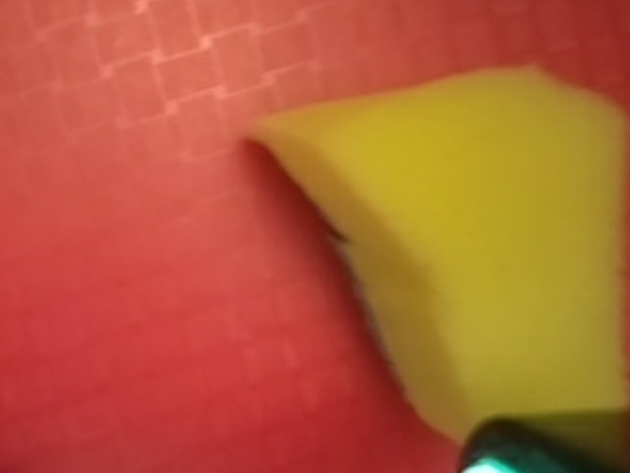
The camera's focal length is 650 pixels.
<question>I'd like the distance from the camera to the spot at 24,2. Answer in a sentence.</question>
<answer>The spot at 24,2 sits 103 mm from the camera.</answer>
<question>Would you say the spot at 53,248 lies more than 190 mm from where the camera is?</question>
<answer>No.</answer>
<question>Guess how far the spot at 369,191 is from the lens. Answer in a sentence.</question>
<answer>Measured from the camera, the spot at 369,191 is 109 mm away.</answer>
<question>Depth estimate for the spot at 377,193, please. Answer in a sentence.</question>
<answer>The spot at 377,193 has a depth from the camera of 110 mm.</answer>
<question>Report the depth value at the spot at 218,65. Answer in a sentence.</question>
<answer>From the look of it, the spot at 218,65 is 113 mm from the camera.</answer>
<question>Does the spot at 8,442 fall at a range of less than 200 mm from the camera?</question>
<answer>Yes.</answer>
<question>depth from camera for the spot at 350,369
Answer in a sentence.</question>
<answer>Measured from the camera, the spot at 350,369 is 122 mm away.</answer>
